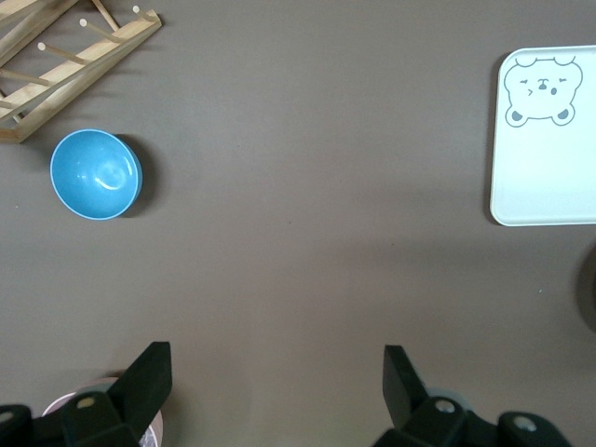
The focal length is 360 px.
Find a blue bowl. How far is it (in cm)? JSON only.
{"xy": [96, 174], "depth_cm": 57.0}
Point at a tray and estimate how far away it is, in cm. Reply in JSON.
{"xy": [545, 121], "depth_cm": 55.2}
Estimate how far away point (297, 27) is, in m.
0.539
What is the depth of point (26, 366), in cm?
65.2
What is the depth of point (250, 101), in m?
0.560
